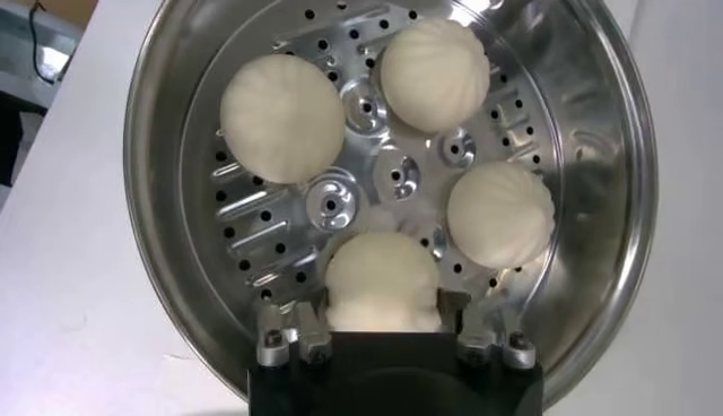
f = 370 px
In the real scene, point (x=336, y=202) and the steamer at (x=170, y=136) are separated by 10.6 cm, point to point.
The distance from point (x=656, y=285) to point (x=515, y=182) is 30.4 cm.
Straight-line distance, point (x=616, y=184) to point (x=501, y=179): 7.7 cm.
